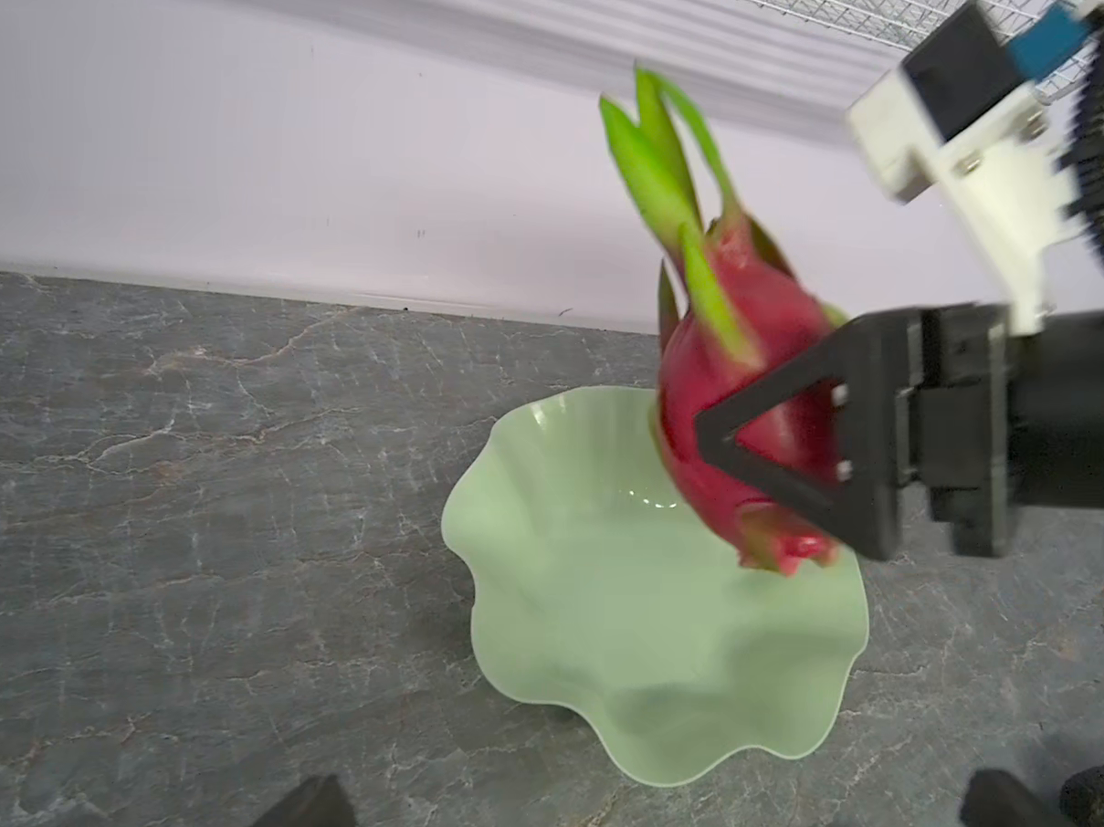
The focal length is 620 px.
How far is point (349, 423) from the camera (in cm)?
39.8
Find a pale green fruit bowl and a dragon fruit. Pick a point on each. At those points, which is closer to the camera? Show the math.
Pale green fruit bowl: at (702, 655), depth ≈ 35.5 cm
Dragon fruit: at (751, 320), depth ≈ 22.2 cm
Compare the depths: 22.2 < 35.5
Closer to the camera: dragon fruit
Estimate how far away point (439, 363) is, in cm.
45.2
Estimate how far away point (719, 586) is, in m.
0.39
